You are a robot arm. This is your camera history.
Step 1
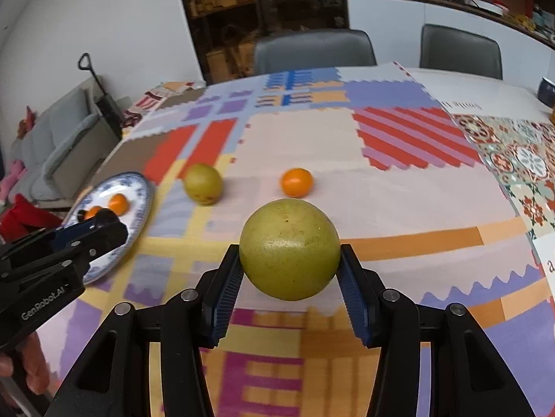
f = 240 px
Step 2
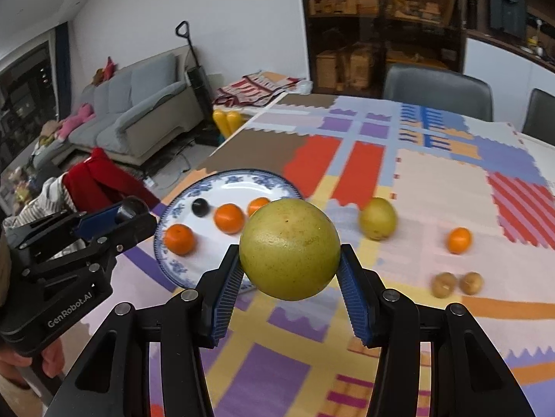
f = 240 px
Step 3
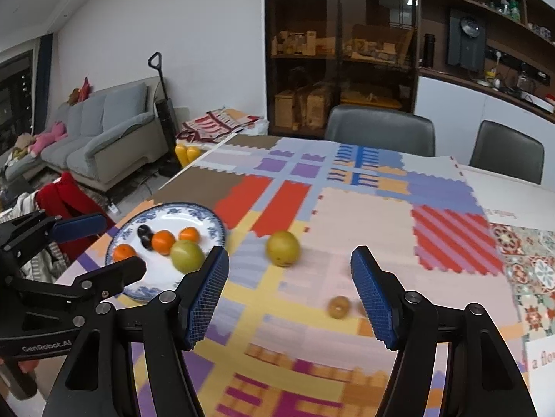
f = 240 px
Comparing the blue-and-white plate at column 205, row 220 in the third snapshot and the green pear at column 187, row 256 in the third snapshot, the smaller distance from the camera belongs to the green pear.
